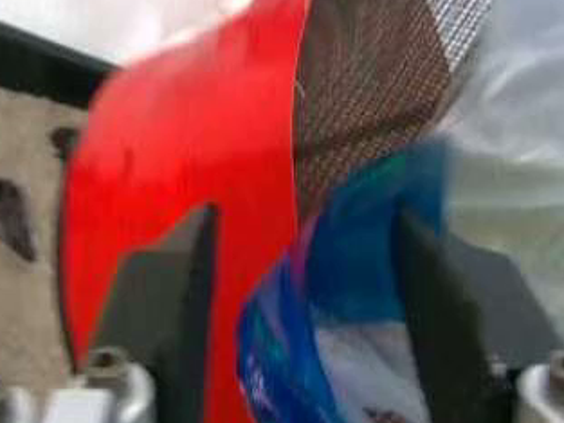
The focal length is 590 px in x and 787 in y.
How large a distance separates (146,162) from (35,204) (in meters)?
0.30

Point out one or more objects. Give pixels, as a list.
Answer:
- trash bin [208,191]

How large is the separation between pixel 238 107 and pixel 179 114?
32mm

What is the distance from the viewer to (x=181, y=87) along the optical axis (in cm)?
23.1

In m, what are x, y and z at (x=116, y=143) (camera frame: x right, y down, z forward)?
(-0.071, -0.022, 0.251)

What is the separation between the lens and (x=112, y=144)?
25.2 cm

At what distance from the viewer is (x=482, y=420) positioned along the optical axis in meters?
0.09

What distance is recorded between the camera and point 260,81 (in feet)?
0.65

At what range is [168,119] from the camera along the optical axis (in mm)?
230

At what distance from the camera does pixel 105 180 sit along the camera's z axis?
0.820ft

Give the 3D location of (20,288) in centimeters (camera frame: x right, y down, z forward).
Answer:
(-20.4, 4.6, 44.8)

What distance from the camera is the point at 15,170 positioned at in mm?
487

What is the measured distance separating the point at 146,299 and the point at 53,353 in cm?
37.9

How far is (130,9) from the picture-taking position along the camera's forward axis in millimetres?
507

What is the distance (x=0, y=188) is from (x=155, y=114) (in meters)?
0.30
